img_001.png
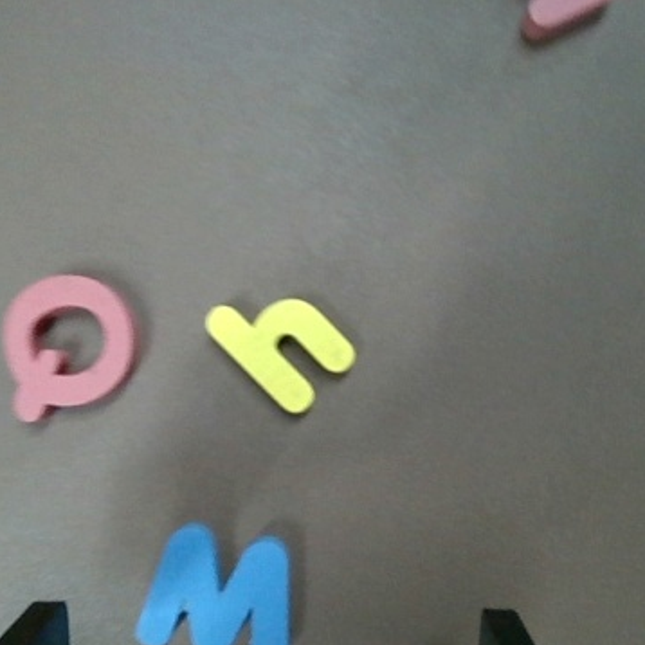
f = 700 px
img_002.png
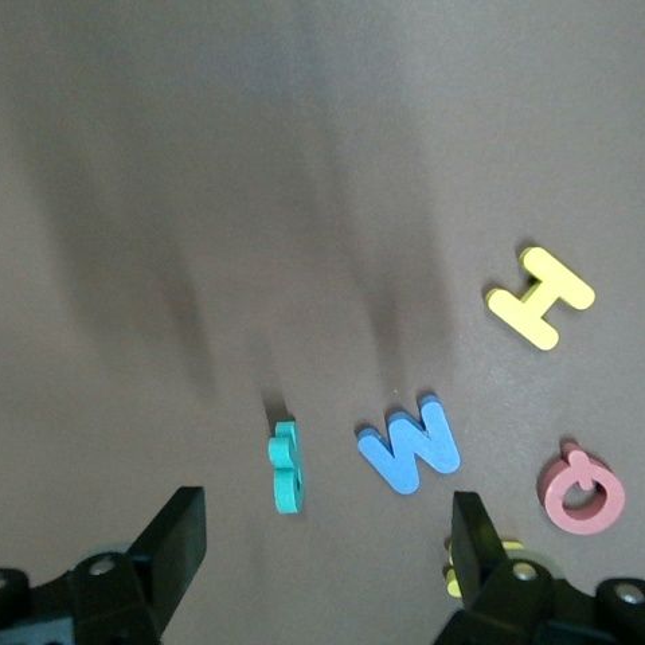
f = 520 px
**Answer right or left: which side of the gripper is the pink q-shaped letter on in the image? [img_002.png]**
Right.

